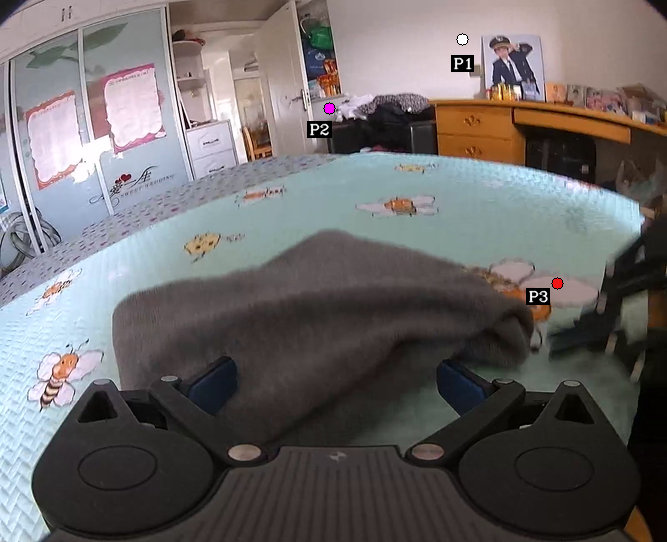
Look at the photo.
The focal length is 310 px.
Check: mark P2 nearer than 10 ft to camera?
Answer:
Yes
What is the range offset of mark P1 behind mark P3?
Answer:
About 3.9 ft
